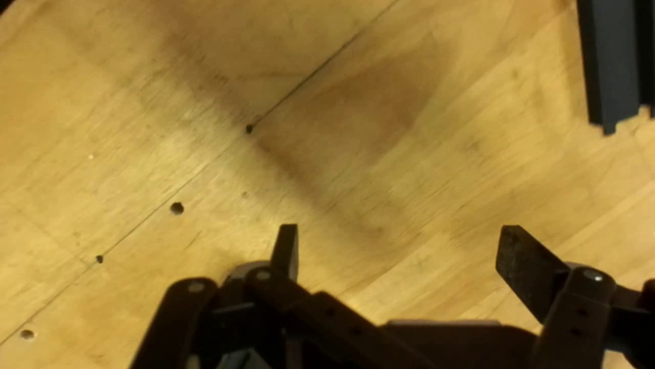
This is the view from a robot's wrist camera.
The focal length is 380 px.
A string stretched from the spot at pixel 512,304 to the spot at pixel 297,106 would measure 24.4 cm.
The z-distance from the camera to the spot at pixel 40,248 is 27.0 cm.
Between the spot at pixel 181,216 and the spot at pixel 512,304, the one that comes first in depth is the spot at pixel 181,216.
The distance between the camera and the spot at pixel 297,106 comes out to 25.3 cm.
Measured in 3D, the distance from the spot at pixel 339,185 to the spot at pixel 3,206 is 23.3 cm.
The picture puts the spot at pixel 339,185 at a depth of 27.3 cm.
